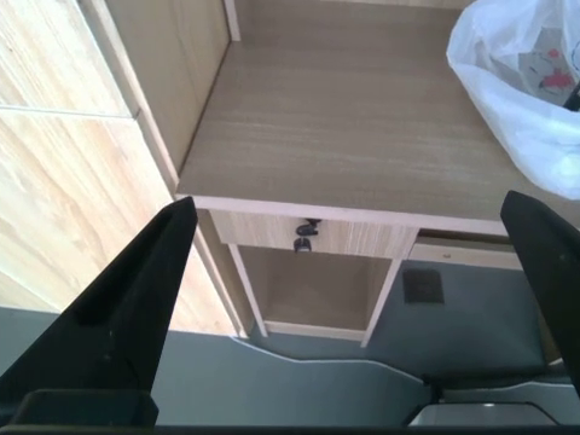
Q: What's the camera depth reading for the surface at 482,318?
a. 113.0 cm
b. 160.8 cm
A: a.
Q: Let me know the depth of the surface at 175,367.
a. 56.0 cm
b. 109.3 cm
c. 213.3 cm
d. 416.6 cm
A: b.
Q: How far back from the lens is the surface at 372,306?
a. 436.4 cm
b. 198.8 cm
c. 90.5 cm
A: c.
